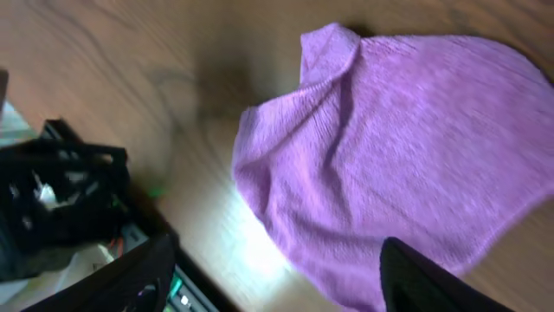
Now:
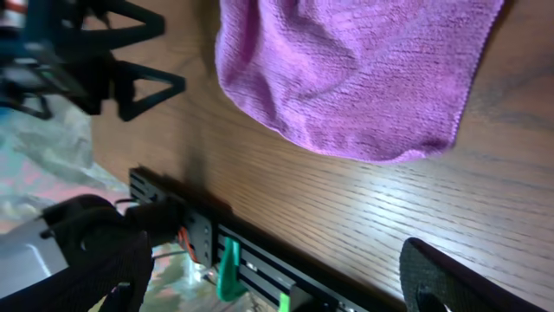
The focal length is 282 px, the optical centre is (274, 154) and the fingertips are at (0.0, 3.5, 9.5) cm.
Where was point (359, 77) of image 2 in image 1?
[348, 241]
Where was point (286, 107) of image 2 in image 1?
[280, 216]
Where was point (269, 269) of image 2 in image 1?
[200, 307]
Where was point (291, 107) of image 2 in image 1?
[284, 220]
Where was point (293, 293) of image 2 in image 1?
out of view
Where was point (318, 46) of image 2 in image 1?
[332, 199]
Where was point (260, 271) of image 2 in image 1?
[192, 307]
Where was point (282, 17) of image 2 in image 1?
[319, 167]
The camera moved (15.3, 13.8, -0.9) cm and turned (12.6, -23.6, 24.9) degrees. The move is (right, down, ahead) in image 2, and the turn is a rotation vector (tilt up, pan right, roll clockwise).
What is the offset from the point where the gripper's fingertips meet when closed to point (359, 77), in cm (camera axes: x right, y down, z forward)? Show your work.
Match in image 1: (348, 241)
Lens distortion: small
With the camera's turn undone = (348, 241) rotated by (-12.6, 23.6, -24.9) degrees = (573, 262)
Disparity in x = 573 - 359 = 214 px
Pixels from centre = 573 - 274 = 299 px
Depth = (focal length * move right - pixels from centre * move ahead) / disparity = (282 * 15.3 - 299 * (-0.9)) / 214 = (4314.6 - (-269.1)) / 214 = 4583.7 / 214 = 21.4 cm
Right of the camera = (x - centre x) * depth / focal length = (359 - 274) * 21.4 / 282 = 6.5 cm
Down from the camera = (y - centre y) * depth / focal length = (77 - 154) * 21.4 / 282 = -5.8 cm
Offset = (right, down, depth) - fingertips = (6.5, -5.8, 21.4) - (0.0, 3.5, 9.5) = (6.5, -9.3, 11.9) cm
Between the fingers? no
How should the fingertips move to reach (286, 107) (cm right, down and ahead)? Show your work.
Match in image 1: (280, 216)
Lens distortion: small
With the camera's turn undone = (280, 216) rotated by (-12.6, 23.6, -24.9) degrees = (455, 258)
Disparity in x = 455 - 286 = 169 px
Pixels from centre = 455 - 274 = 181 px
Depth = (focal length * move right - pixels from centre * move ahead) / disparity = (282 * 15.3 - 181 * (-0.9)) / 169 = (4314.6 - (-162.9)) / 169 = 4477.5 / 169 = 26.5 cm
Right of the camera = (x - centre x) * depth / focal length = (286 - 274) * 26.5 / 282 = 1.1 cm
Down from the camera = (y - centre y) * depth / focal length = (107 - 154) * 26.5 / 282 = -4.4 cm
Offset = (right, down, depth) - fingertips = (1.1, -4.4, 26.5) - (0.0, 3.5, 9.5) = (1.1, -7.9, 17.0) cm
Between the fingers? no
